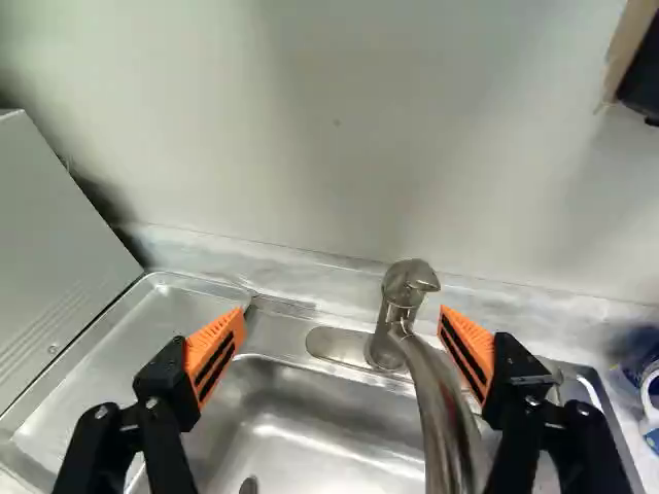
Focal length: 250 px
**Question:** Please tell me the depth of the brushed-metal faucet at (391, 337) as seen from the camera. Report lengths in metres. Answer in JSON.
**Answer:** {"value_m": 0.264}

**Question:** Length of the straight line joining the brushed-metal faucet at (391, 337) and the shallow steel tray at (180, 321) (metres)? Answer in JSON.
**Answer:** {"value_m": 0.377}

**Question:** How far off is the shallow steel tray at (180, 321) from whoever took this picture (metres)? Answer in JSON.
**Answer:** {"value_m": 0.433}

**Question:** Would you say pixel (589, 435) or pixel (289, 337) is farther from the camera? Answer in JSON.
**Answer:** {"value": "pixel (289, 337)"}

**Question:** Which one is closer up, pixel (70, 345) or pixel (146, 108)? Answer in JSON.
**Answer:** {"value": "pixel (146, 108)"}

